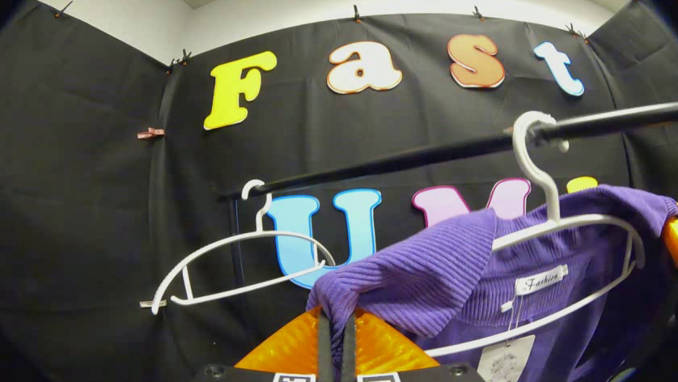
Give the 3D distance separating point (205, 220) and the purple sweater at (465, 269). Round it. About 85cm.
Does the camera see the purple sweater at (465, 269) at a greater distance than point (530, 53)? No.
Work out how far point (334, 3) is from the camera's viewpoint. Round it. About 92cm.
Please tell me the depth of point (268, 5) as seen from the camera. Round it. About 101cm.
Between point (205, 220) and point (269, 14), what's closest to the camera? Point (205, 220).
